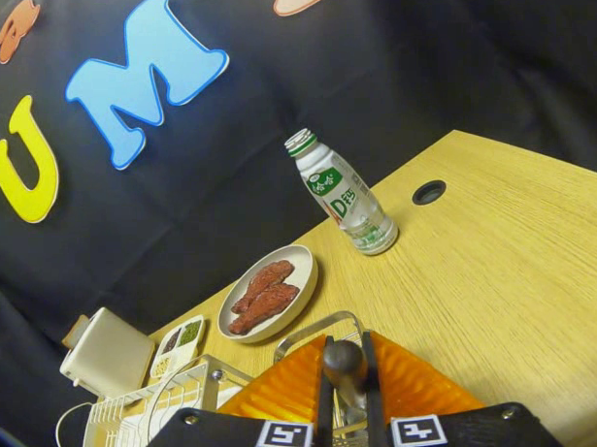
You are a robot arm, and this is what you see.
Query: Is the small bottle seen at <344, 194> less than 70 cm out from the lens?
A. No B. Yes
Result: B.
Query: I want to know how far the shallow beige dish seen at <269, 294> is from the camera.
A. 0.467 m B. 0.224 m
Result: A.
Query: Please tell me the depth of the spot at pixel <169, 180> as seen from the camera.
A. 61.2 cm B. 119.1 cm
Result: A.
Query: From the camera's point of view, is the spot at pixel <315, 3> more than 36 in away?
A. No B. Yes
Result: A.
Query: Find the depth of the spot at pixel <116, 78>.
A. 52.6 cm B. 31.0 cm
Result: A.
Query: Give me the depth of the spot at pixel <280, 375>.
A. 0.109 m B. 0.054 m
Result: A.
